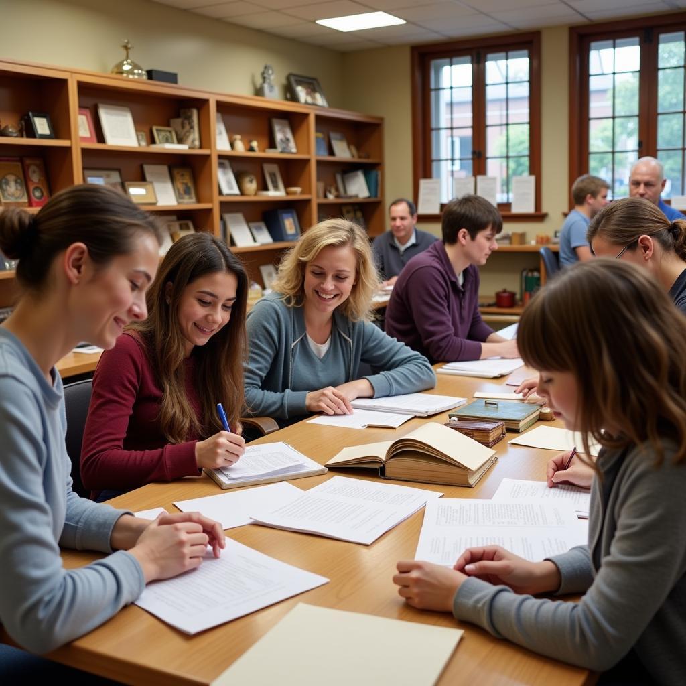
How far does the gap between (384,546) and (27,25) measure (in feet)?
12.8

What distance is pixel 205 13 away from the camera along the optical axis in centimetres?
536

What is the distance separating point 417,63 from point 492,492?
5874 mm

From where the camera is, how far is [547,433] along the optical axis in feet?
6.97

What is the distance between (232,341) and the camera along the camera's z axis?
7.06 feet

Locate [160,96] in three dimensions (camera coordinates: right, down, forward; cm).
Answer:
(-113, -152, 486)

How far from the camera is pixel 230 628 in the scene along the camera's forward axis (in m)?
1.11

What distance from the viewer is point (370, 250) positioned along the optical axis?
2.71 meters

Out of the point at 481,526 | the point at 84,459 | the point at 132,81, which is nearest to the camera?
the point at 481,526

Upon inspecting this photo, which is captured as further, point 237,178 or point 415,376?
point 237,178

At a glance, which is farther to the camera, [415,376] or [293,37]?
[293,37]

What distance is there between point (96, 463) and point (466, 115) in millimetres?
5745

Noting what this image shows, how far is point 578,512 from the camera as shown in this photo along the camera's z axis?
152 cm

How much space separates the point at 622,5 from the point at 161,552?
5.62 m

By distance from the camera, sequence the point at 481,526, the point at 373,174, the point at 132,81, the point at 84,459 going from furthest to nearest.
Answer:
the point at 373,174 > the point at 132,81 > the point at 84,459 > the point at 481,526

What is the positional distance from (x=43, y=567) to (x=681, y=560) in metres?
0.82

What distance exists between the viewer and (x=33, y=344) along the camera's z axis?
1151mm

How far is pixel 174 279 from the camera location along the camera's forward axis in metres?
2.04

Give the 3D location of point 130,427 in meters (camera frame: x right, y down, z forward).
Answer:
(-0.53, 0.21, 1.98)

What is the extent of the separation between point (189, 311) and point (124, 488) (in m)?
0.48

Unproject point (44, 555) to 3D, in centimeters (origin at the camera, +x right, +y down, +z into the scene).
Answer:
(-40, 28, 104)

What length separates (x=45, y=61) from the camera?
4.33 m

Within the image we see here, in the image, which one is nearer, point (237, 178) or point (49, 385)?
point (49, 385)
